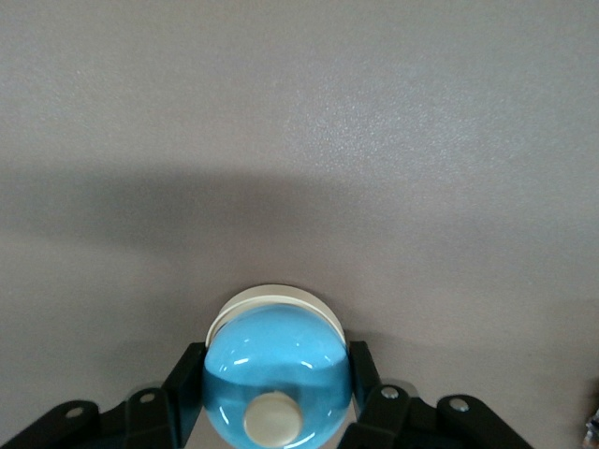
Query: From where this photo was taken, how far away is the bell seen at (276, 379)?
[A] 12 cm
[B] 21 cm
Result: A
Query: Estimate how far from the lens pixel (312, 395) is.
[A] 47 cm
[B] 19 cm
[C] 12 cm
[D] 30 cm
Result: C
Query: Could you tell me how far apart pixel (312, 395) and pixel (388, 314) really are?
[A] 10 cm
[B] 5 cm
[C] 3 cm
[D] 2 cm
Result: B
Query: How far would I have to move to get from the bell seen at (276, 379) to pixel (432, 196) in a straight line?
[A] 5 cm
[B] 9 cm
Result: B
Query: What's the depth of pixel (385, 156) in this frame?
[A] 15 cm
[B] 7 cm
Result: A
